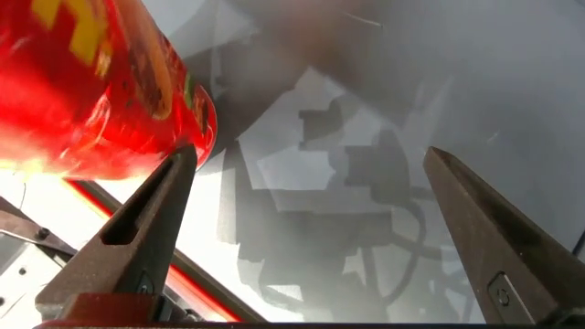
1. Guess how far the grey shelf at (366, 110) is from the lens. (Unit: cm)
roughly 18.9 cm
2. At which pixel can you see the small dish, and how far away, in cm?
I can't spot any small dish.
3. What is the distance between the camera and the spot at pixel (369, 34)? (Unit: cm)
roughly 20.0 cm
